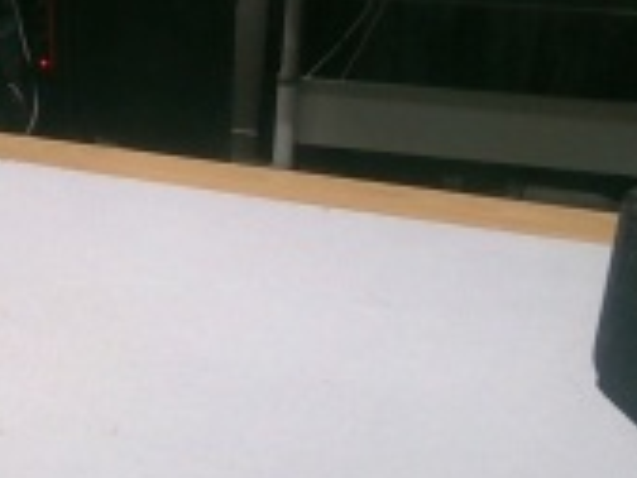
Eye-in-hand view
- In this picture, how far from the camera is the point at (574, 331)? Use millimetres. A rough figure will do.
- about 376 mm
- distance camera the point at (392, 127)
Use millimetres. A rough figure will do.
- about 1942 mm
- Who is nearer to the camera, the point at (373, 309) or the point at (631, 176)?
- the point at (373, 309)
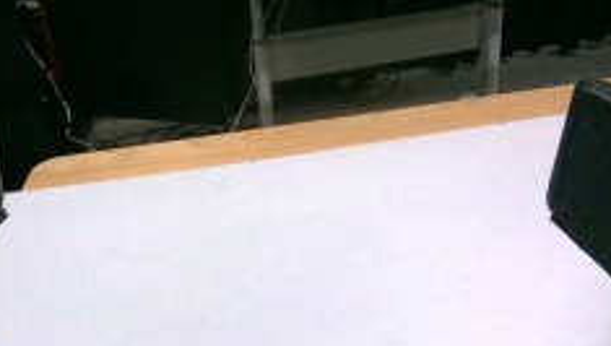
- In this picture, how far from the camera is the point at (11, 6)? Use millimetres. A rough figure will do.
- about 1299 mm
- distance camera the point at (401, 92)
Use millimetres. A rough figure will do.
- about 2184 mm
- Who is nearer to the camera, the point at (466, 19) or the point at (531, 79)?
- the point at (466, 19)
